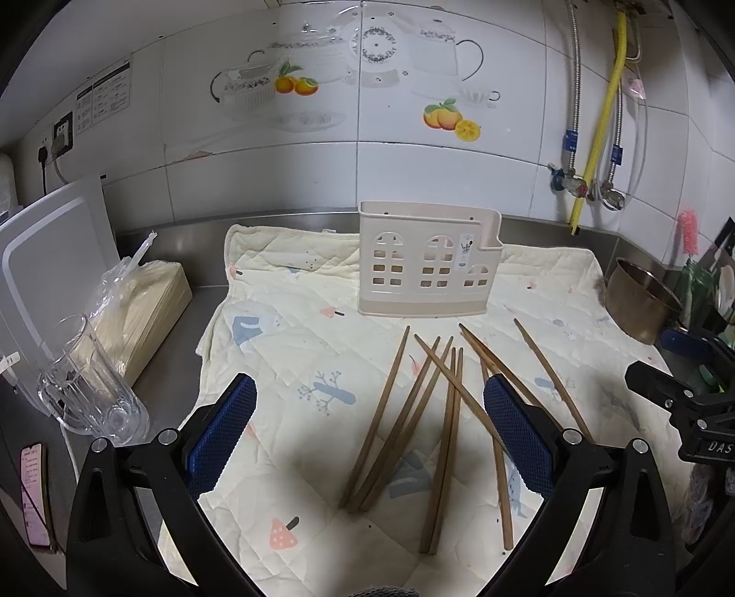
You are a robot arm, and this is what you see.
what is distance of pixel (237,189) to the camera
Roughly 39.6 centimeters from the viewpoint.

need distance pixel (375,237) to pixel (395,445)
~22.5 centimeters

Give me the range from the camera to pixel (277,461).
20.5 centimeters or so.

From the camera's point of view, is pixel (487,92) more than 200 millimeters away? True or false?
true

